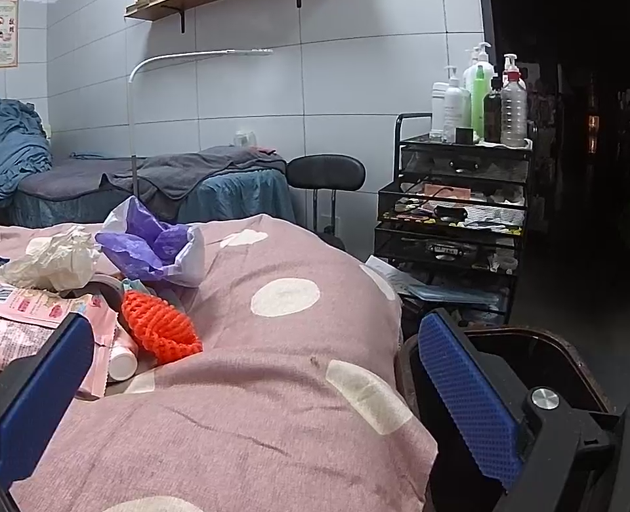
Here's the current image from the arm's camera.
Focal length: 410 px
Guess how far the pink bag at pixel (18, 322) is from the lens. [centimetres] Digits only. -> 26.0
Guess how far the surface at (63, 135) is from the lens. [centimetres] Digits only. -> 256.3
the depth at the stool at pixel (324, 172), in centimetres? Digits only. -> 150.7
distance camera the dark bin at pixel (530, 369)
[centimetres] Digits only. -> 44.1
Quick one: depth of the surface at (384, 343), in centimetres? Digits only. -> 41.1
